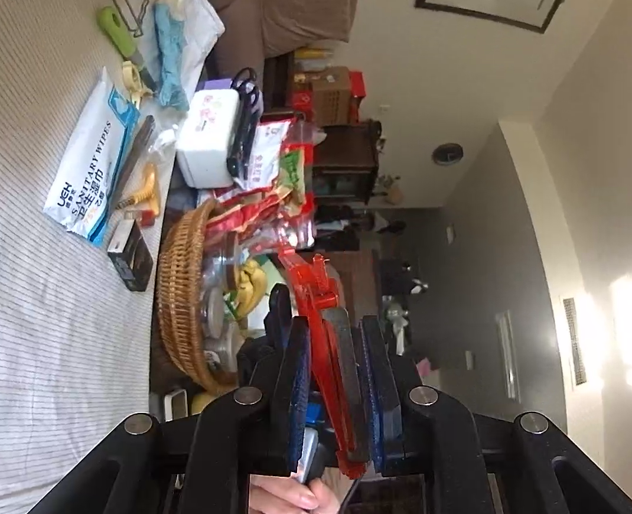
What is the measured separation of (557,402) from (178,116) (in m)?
2.862

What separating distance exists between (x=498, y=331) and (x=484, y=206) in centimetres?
119.6

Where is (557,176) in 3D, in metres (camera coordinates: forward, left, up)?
(2.552, -2.055, 0.651)

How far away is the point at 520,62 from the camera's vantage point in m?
2.120

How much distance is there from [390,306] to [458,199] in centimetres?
202.0

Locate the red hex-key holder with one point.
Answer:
(323, 327)

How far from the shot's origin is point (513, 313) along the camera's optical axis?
2.779 metres

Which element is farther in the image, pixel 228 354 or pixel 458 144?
pixel 458 144

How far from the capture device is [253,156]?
69.0 centimetres

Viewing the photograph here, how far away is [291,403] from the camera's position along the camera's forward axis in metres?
0.082

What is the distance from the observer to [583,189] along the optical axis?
7.394ft

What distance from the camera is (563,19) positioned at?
1670mm

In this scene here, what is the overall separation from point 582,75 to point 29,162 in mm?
3188

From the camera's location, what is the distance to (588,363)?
2082mm

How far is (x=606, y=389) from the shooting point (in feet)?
6.368

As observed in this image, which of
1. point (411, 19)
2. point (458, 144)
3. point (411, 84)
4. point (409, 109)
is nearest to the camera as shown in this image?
point (411, 19)

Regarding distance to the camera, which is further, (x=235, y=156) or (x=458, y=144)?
(x=458, y=144)

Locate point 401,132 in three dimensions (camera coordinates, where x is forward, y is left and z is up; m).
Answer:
(2.944, -0.730, 1.071)
